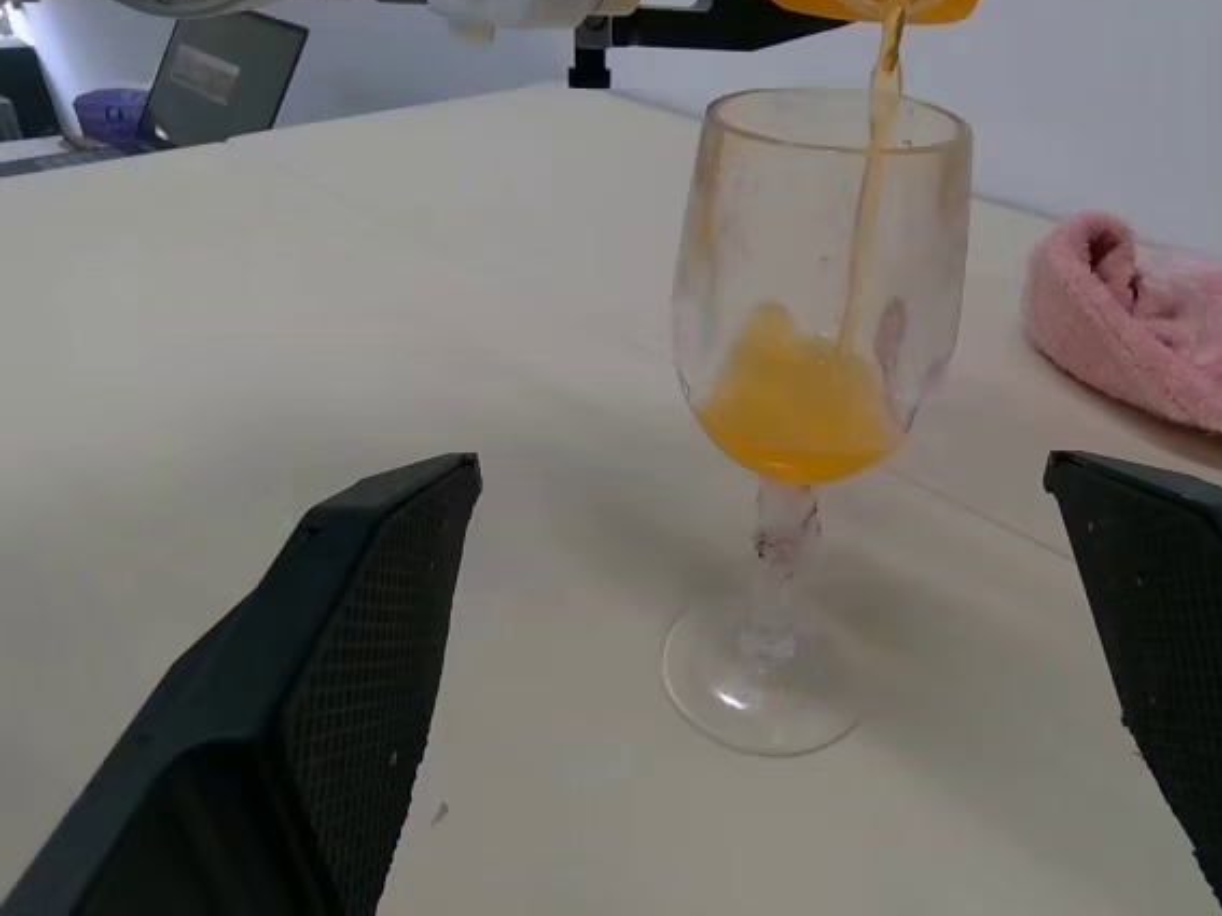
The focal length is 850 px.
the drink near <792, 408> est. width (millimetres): 46
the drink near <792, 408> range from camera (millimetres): 196
